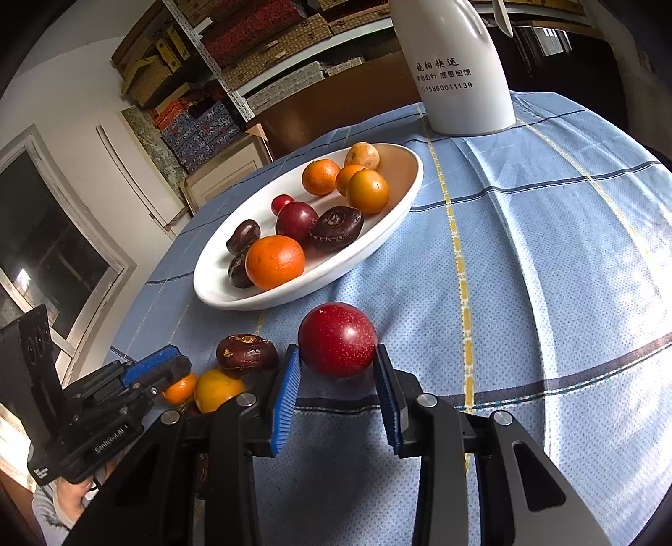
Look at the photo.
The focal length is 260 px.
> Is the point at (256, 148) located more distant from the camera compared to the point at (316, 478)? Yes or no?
yes
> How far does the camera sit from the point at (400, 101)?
85 centimetres
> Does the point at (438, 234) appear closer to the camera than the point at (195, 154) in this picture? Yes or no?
yes
